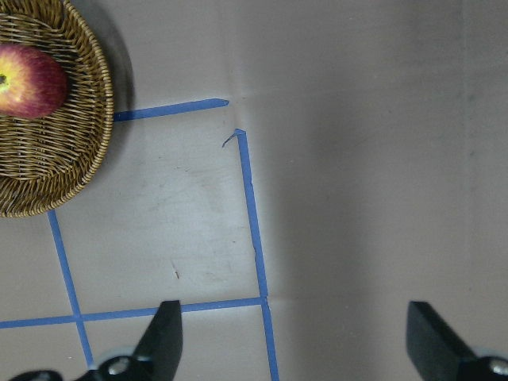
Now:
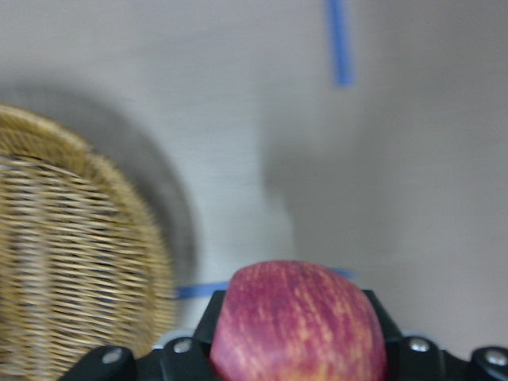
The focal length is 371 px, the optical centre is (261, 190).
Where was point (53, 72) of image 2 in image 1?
out of view
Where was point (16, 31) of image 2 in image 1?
out of view
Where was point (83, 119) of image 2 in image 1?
out of view
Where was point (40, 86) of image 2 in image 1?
out of view
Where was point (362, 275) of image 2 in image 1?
[185, 92]
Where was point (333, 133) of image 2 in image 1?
out of view
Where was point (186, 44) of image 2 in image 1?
out of view
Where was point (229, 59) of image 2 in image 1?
out of view
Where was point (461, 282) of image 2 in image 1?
[245, 102]
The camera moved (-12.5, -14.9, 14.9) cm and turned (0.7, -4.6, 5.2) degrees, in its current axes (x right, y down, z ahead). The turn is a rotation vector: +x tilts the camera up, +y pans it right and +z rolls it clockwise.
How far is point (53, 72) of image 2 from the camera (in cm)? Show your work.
In image 1: out of view, so can't triangulate
Estimated depth ≈ 23.6 cm
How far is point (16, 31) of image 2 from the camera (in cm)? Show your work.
In image 1: out of view, so can't triangulate
Estimated depth ≈ 23.3 cm
